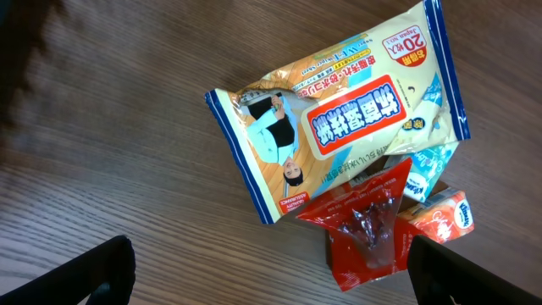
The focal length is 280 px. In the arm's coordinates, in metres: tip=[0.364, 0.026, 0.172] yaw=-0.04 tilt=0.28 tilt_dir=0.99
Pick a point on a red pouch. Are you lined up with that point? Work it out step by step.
Red pouch: at (368, 229)
Where the gripper would land: (245, 156)
Error right in the image: about 0.107 m
Error up in the image: about -0.063 m
Image right, in the arm's axes = (cos(yaw), sin(yaw)) = (cos(-0.04), sin(-0.04)) = (0.999, -0.040)
Image up, in the arm's axes = (-sin(yaw), cos(yaw)) = (0.040, 0.999)
Move = error right * image right + error up * image up = 0.107 * (0.999, -0.040) + (-0.063) * (0.040, 0.999) = (0.104, -0.067) m
Goal = tip + move = (0.364, 0.026) + (0.104, -0.067) = (0.468, -0.041) m
Distance to move = sqrt(0.104^2 + (-0.067)^2) = 0.124 m
Lined up (within 0.02 m)? 0.124 >= 0.02, so no
